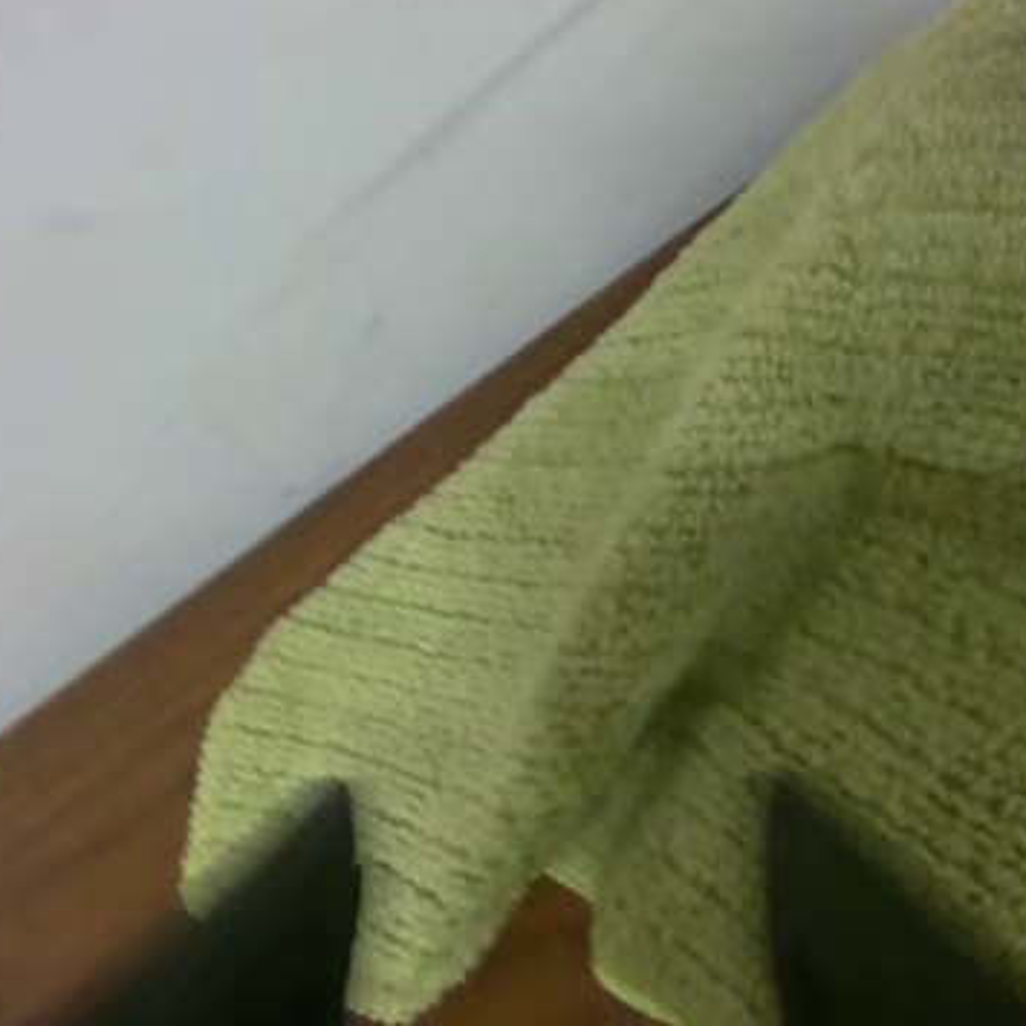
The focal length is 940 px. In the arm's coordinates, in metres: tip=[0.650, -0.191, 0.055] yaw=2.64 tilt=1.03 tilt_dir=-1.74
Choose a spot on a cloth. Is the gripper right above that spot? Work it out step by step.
Cloth: at (1015, 432)
Spot straight below the gripper: (680, 890)
Gap right in the image ≈ 0.051 m
Gap up in the image ≈ 0.040 m
Image right, in the arm's axes = (cos(yaw), sin(yaw)) = (cos(2.64), sin(2.64)) = (-0.877, 0.481)
Image up, in the arm's axes = (-sin(yaw), cos(yaw)) = (-0.481, -0.877)
Move = gap right × image right + gap up × image up = 0.051 × (-0.877, 0.481) + 0.040 × (-0.481, -0.877) = (-0.064, -0.011) m
Goal = tip + move = (0.650, -0.191) + (-0.064, -0.011) = (0.586, -0.202) m
Length of the move = √((-0.064)² + (-0.011)²) = 0.065 m
Lined up (within 0.02 m)? 0.065 ≥ 0.02, so no
